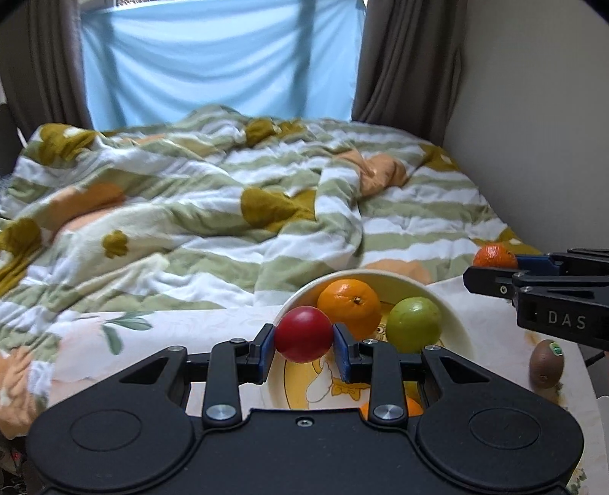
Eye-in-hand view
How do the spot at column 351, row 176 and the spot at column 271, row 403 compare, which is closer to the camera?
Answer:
The spot at column 271, row 403 is the nearer one.
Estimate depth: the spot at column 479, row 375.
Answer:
7.4cm or so.
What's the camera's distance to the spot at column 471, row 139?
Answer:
Depth: 96.2cm.
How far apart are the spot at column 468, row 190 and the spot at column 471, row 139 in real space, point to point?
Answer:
Around 38.5cm.
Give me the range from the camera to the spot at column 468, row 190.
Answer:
Somewhere near 78.1cm.
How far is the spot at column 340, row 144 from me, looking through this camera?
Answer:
It's about 84.7cm away.
